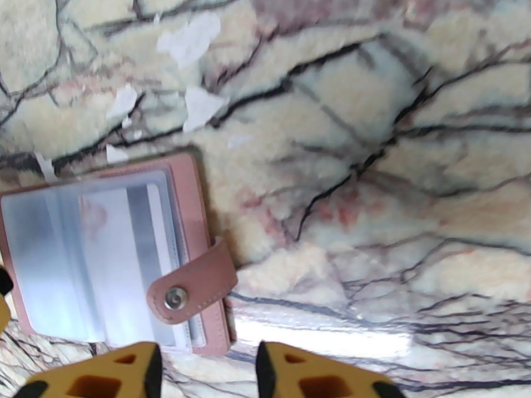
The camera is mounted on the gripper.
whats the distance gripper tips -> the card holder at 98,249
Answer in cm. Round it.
approx 13 cm
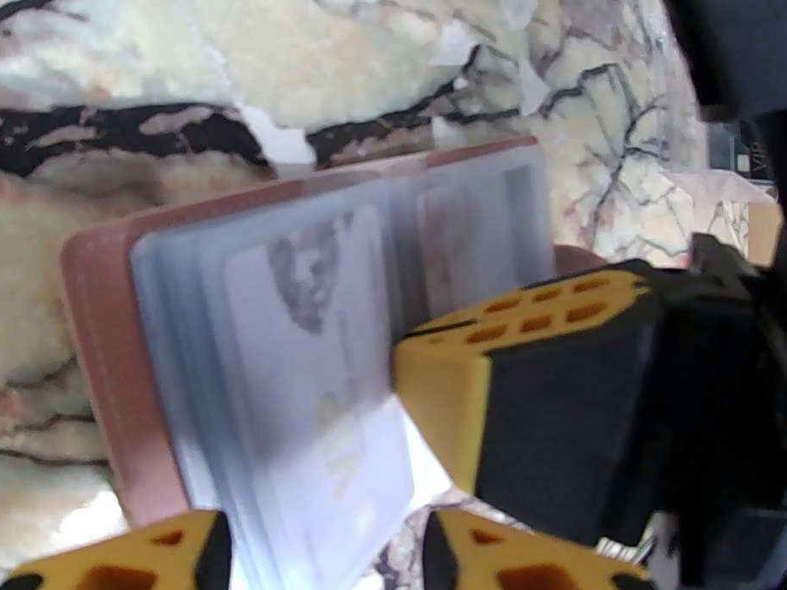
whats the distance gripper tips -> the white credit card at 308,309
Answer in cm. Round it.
approx 5 cm
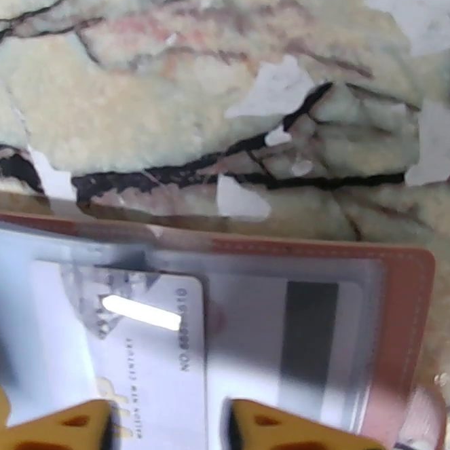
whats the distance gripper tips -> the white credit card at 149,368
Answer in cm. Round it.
approx 4 cm
